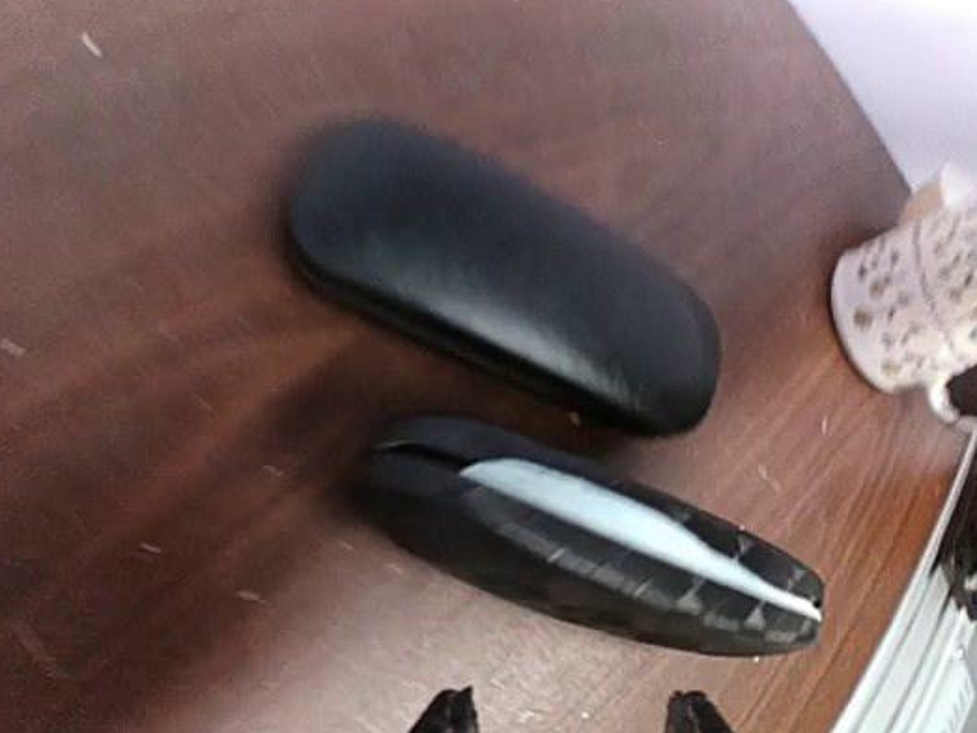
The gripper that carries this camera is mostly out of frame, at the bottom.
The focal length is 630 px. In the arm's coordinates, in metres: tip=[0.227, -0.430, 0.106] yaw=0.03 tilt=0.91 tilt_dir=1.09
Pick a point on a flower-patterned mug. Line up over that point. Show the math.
Flower-patterned mug: pixel (946, 287)
Going straight down, the gripper lands at: (399, 664)
Gap right in the image ≈ 0.228 m
Gap up in the image ≈ 0.160 m
Image right, in the arm's axes = (cos(yaw), sin(yaw)) = (cos(0.03), sin(0.03)) = (1.000, 0.030)
Image up, in the arm's axes = (-sin(yaw), cos(yaw)) = (-0.030, 1.000)
Move = gap right × image right + gap up × image up = 0.228 × (1.000, 0.030) + 0.160 × (-0.030, 1.000) = (0.223, 0.167) m
New position = tip + move = (0.227, -0.430) + (0.223, 0.167) = (0.450, -0.263) m
Distance to move = √(0.223² + 0.167²) = 0.279 m
Already lined up (within 0.02 m)? 0.279 ≥ 0.02, so no
